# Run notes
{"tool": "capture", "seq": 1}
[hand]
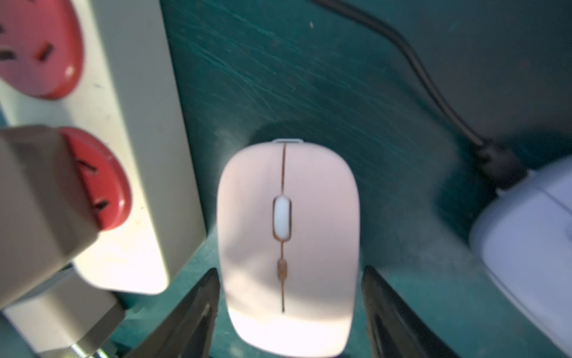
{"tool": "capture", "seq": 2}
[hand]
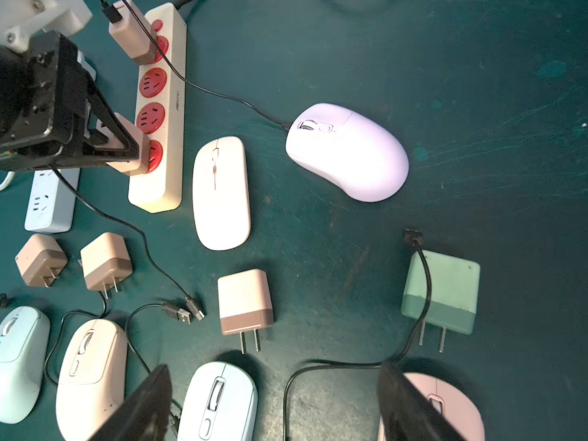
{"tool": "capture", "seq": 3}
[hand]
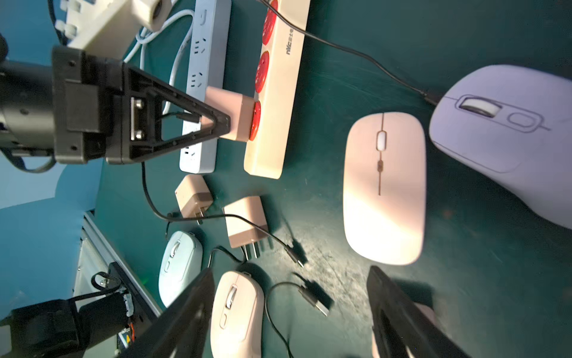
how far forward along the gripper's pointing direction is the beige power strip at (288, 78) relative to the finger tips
13.9 cm
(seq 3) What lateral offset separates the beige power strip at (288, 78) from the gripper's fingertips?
right 0.1 cm
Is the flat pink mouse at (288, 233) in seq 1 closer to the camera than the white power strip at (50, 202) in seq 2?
yep
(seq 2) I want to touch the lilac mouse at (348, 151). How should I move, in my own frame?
right 6.6 cm, up 4.2 cm and forward 17.1 cm
